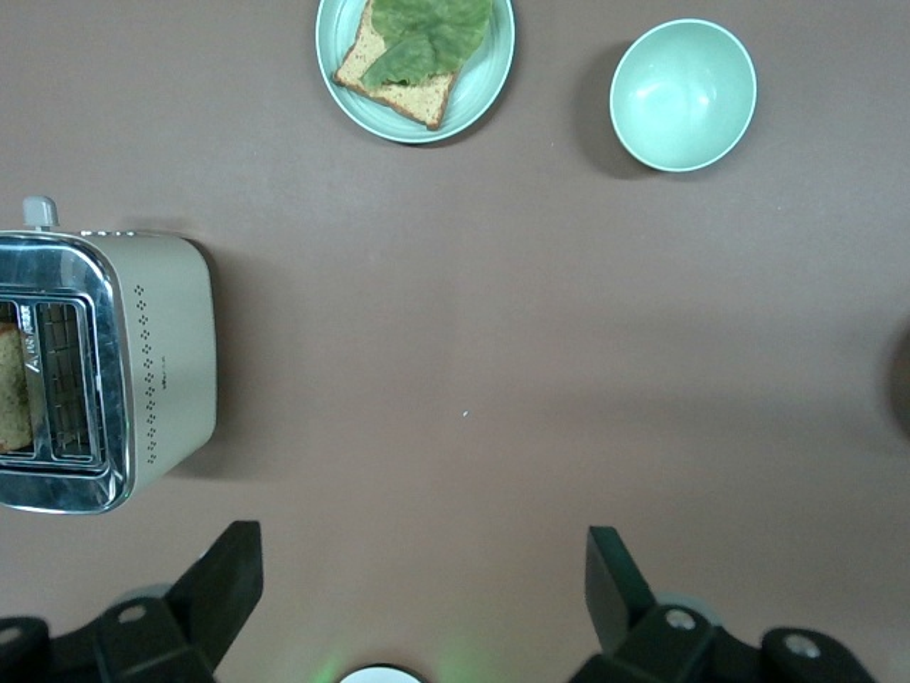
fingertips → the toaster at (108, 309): 16 in
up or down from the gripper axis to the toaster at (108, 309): up
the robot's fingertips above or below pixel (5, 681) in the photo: above
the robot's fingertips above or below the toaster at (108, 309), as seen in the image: below
